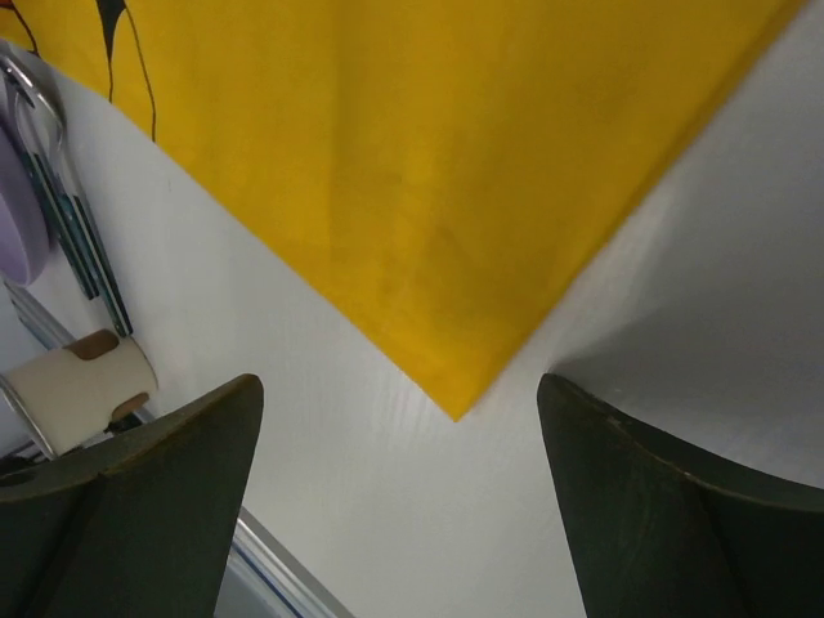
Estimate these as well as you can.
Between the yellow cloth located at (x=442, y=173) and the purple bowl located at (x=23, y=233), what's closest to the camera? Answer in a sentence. Of the two, the yellow cloth located at (x=442, y=173) and the purple bowl located at (x=23, y=233), the one nearest the camera is the yellow cloth.
